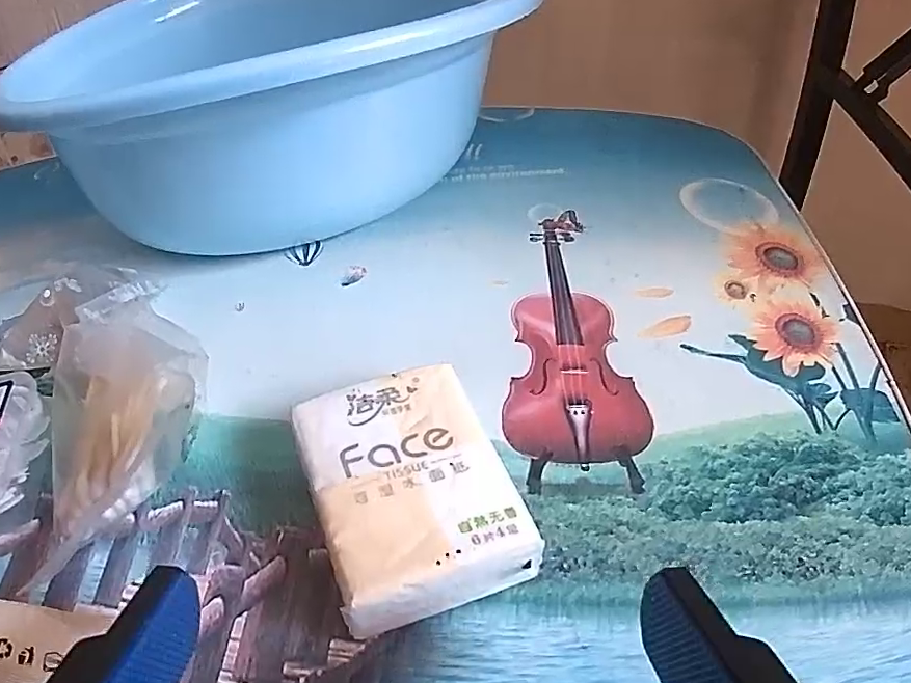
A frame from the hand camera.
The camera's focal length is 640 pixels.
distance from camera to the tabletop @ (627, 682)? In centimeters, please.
13.4
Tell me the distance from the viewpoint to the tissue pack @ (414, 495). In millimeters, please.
148
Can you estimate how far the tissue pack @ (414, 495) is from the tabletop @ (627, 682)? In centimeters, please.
6.9
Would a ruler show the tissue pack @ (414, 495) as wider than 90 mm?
no
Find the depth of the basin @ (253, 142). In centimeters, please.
19.5
